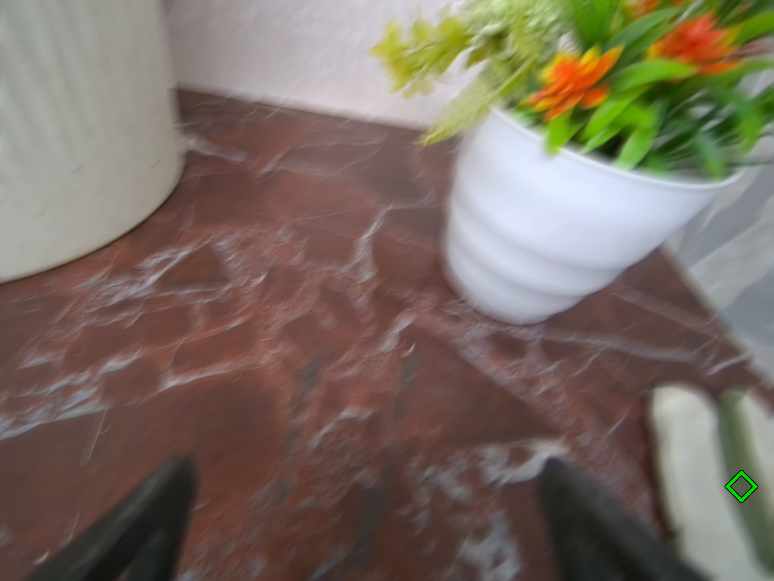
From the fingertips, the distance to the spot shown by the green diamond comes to 203 millimetres.
